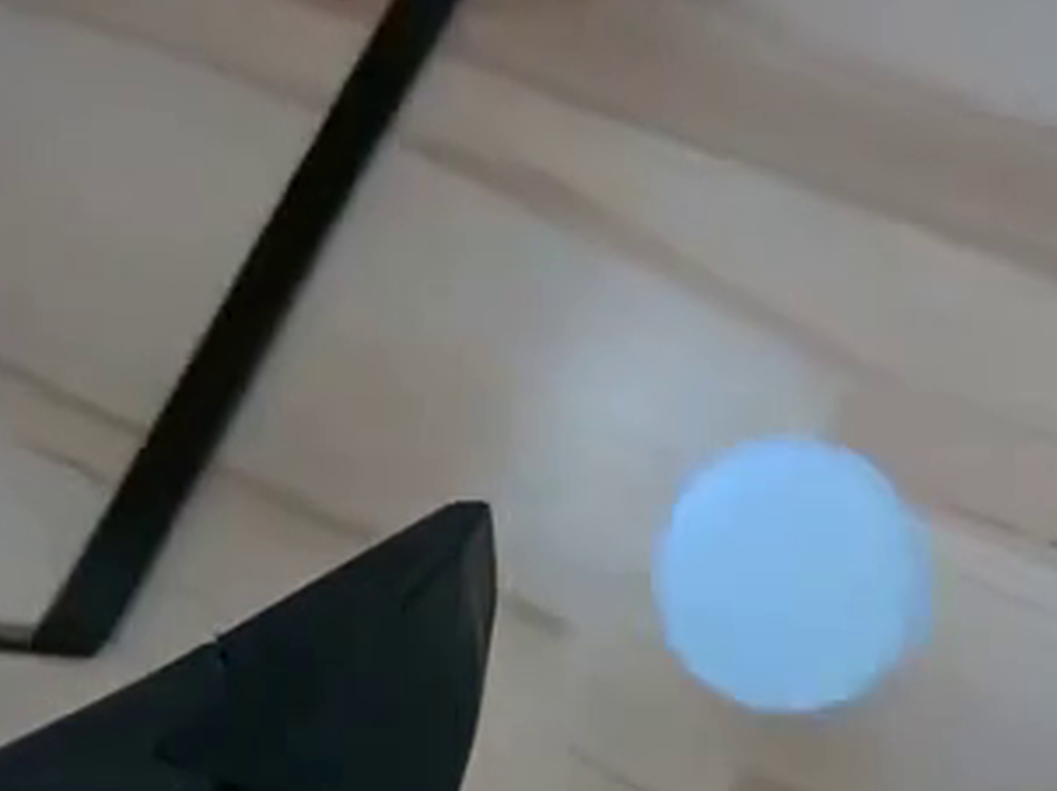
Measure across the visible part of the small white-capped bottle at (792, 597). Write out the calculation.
Real span ≈ 2.6 cm
Opposite edges: (792, 435), (792, 712)
Apparent span = 712 - 435 = 277 px
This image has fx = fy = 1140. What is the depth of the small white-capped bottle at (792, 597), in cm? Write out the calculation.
Distance from the camera = focal length * real span / apparent span = 1140 * 2.6 / 277 = 10.7 cm
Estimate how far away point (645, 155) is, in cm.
19.0
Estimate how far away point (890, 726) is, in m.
0.160
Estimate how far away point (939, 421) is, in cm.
17.2
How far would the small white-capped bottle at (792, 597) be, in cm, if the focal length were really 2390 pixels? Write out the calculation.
Distance from the camera = focal length * real span / apparent span = 2390 * 2.6 / 277 = 22.4 cm
